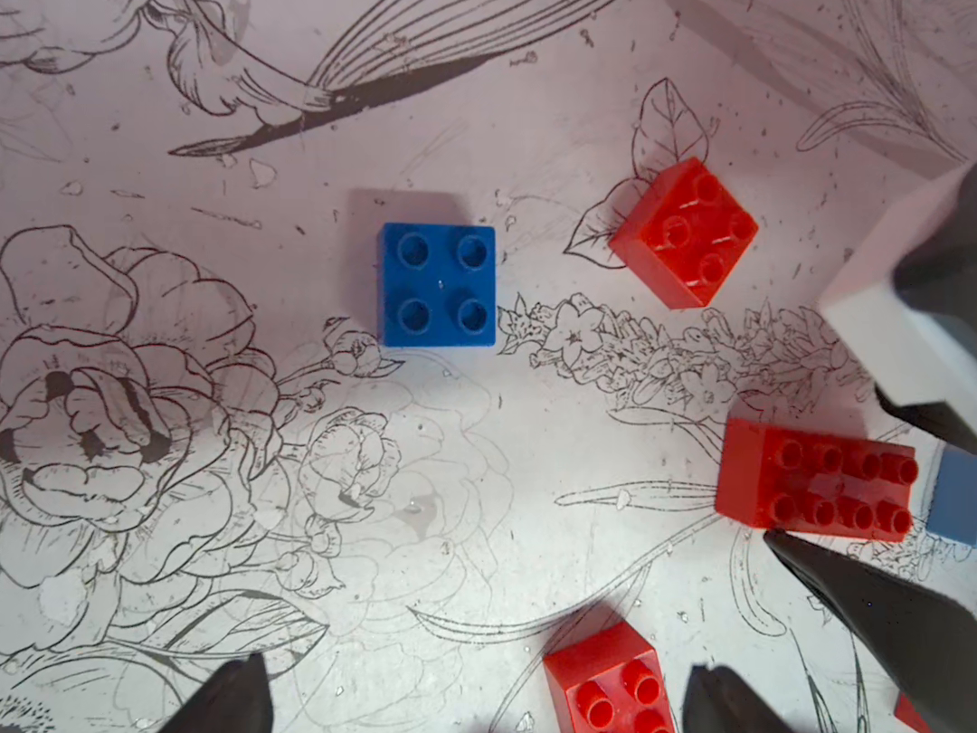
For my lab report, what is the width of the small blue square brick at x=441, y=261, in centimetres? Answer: roughly 3.2 centimetres
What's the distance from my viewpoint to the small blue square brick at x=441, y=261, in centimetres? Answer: roughly 16.7 centimetres
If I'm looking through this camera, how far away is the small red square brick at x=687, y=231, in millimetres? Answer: roughly 181 millimetres
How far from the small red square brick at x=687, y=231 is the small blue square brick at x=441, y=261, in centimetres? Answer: roughly 7.5 centimetres
